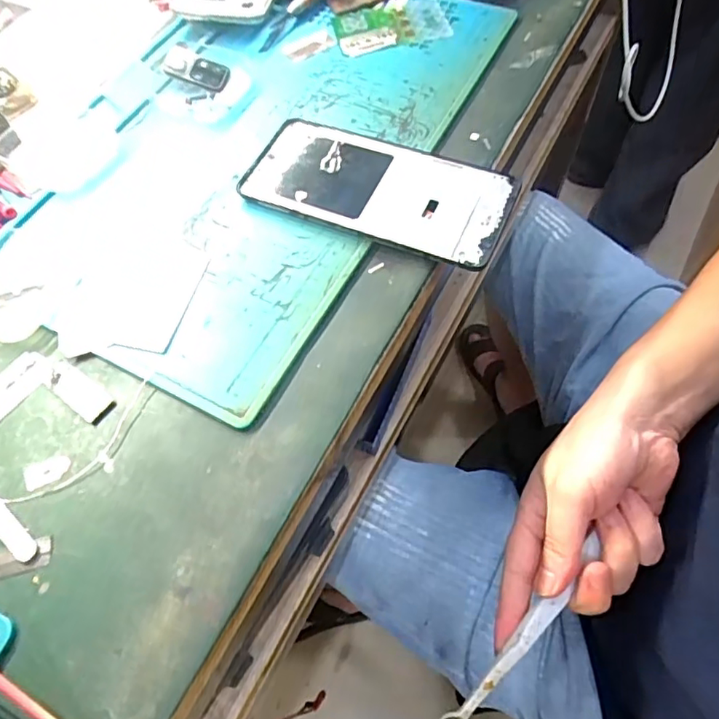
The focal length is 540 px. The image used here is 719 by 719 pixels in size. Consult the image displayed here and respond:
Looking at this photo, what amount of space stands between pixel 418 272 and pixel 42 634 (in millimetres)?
246

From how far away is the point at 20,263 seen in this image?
1.046 feet

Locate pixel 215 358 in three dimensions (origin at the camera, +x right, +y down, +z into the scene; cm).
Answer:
(-7.6, -0.1, 28.8)

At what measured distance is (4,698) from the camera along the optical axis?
202mm

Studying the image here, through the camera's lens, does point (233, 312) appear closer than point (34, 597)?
No

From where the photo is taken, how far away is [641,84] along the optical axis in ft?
1.638

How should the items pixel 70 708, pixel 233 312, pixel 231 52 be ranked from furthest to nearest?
pixel 231 52, pixel 233 312, pixel 70 708

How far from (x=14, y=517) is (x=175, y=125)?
0.268 meters

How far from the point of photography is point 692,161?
1024 millimetres

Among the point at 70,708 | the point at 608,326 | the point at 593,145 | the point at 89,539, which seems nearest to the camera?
the point at 70,708

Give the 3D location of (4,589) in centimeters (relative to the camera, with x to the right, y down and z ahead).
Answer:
(-15.7, 10.1, 23.8)

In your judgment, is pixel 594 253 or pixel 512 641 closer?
pixel 512 641

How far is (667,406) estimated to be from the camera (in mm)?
319

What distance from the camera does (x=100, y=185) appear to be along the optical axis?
35.1cm

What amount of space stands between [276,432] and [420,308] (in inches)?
4.18

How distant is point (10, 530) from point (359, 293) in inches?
8.07

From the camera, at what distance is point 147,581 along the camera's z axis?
237mm

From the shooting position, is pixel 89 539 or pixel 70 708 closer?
pixel 70 708

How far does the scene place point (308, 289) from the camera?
0.996 feet

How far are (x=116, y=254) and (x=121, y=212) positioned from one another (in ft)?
0.109

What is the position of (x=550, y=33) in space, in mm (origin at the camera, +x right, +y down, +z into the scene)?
(138, -237, 392)

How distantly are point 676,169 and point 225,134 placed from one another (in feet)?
3.212

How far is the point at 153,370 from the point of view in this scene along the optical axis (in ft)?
0.936
